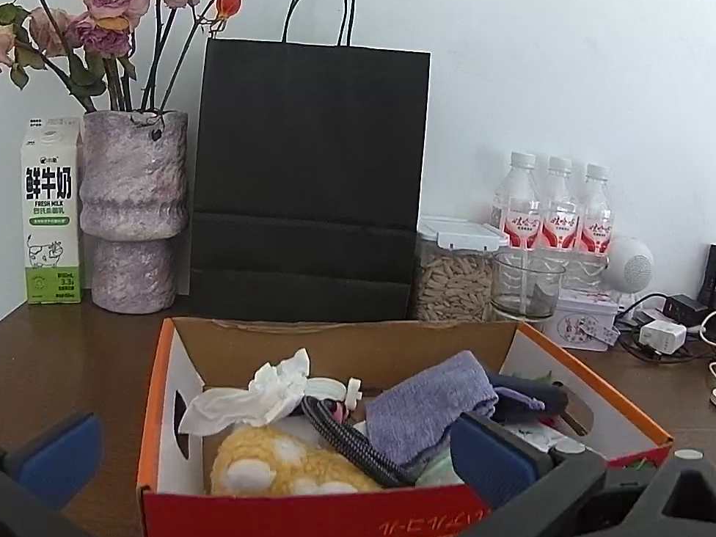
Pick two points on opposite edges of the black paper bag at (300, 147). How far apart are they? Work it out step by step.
Physical size ≈ 24.8 cm
Edge pixels: (197, 141), (422, 155)
Size in the image = sqrt((422 - 197)^2 + (155 - 141)^2) = 225 px
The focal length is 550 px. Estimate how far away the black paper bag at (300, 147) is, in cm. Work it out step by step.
Distance = focal length * physical size / size in the image = 550 * 24.8 / 225 = 60.6 cm
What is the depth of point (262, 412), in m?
0.317
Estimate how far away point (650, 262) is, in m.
0.649
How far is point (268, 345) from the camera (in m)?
0.463
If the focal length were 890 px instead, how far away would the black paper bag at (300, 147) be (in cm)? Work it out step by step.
Distance = focal length * physical size / size in the image = 890 * 24.8 / 225 = 98.1 cm
